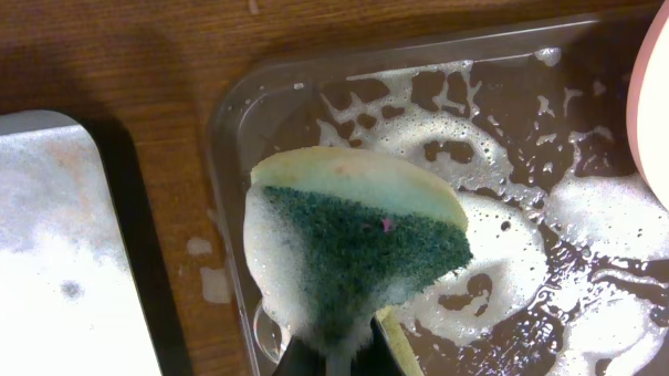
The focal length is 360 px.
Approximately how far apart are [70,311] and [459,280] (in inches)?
10.15

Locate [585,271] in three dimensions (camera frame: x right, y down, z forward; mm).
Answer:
(161, 54, 224)

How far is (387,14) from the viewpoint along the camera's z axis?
0.657ft

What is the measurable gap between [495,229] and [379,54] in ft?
0.415

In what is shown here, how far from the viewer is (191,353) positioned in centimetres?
24.8

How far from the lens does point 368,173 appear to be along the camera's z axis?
80 mm

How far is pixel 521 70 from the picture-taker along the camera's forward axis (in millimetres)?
200

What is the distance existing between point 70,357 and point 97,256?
81 millimetres

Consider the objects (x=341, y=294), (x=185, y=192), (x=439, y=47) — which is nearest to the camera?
(x=341, y=294)

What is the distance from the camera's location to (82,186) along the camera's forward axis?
0.222 meters

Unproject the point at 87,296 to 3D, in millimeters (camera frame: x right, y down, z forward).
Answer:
(-162, 72, 237)

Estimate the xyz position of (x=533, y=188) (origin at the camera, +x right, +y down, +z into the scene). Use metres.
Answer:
(0.121, 0.000, 0.214)

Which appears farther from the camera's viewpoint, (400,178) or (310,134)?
(310,134)

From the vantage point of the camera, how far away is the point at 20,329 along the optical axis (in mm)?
243

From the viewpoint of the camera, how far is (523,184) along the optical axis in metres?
0.213

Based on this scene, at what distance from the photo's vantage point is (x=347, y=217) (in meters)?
0.074

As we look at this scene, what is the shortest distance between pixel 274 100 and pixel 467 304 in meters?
0.177

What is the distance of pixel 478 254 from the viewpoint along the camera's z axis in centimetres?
22.4

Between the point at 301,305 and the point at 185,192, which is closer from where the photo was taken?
the point at 301,305

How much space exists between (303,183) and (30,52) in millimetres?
228

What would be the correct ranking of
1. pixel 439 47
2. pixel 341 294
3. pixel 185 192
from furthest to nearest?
pixel 185 192 > pixel 439 47 > pixel 341 294

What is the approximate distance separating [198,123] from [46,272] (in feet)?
0.466

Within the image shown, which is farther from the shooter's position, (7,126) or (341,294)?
(7,126)
